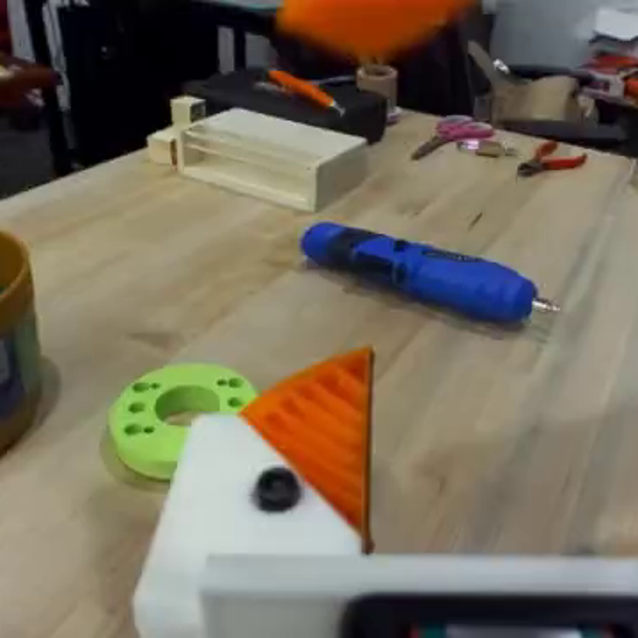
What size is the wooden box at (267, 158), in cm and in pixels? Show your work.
Real size ≈ 21.5 cm
Edges: (177, 137), (360, 180)
Size in pixels = √((360 - 177)² + (180 - 137)²) = 188 px
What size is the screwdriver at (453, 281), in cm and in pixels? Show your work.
Real size ≈ 22.5 cm
Edges: (302, 243), (558, 309)
Size in pixels = √((558 - 302)² + (309 - 243)²) = 264 px
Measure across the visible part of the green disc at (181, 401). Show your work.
Real size ≈ 8.5 cm
Edges: (121, 459), (218, 366)
Size in pixels = √((218 - 121)² + (459 - 366)²) = 134 px
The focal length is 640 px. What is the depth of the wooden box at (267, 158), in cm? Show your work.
Distance from the camera = focal length × real size / size in pixels = 640 × 21.5 / 188 = 73.2 cm
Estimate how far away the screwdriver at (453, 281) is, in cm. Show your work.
Distance from the camera = focal length × real size / size in pixels = 640 × 22.5 / 264 = 54.5 cm
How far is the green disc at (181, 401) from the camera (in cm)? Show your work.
Distance from the camera = focal length × real size / size in pixels = 640 × 8.5 / 134 = 40.6 cm
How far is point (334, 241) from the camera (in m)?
0.558
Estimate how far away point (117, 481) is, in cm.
35.9
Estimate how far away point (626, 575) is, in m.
0.099
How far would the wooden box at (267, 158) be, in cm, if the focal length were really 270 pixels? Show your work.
Distance from the camera = focal length × real size / size in pixels = 270 × 21.5 / 188 = 30.9 cm
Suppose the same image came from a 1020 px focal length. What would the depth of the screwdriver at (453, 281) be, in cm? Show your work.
Distance from the camera = focal length × real size / size in pixels = 1020 × 22.5 / 264 = 86.9 cm
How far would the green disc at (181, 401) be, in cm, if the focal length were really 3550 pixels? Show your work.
Distance from the camera = focal length × real size / size in pixels = 3550 × 8.5 / 134 = 225.2 cm
